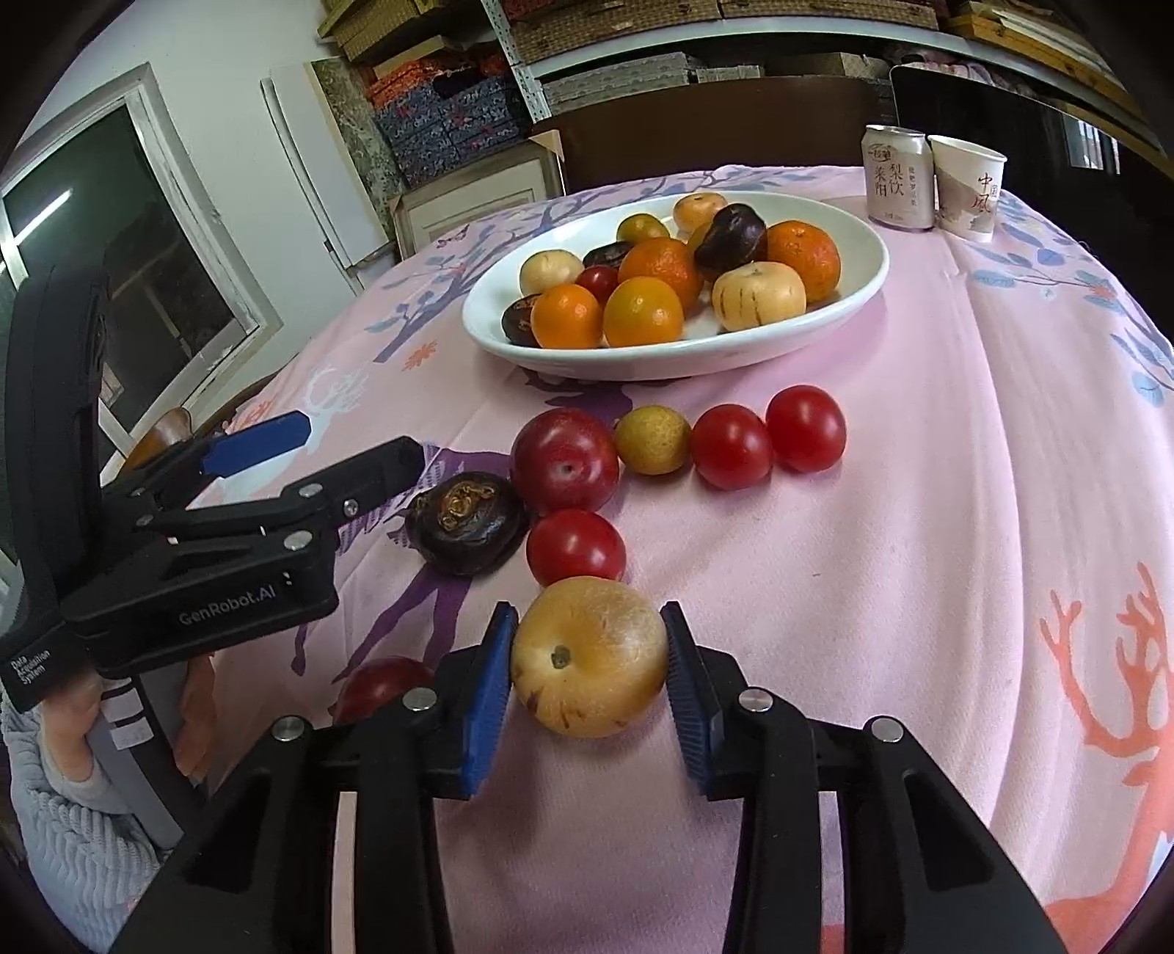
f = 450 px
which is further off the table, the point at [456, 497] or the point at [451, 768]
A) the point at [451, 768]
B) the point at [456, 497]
A
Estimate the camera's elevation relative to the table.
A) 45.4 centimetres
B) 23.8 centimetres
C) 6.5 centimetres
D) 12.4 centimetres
D
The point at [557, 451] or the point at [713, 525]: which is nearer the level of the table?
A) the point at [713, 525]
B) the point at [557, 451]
A
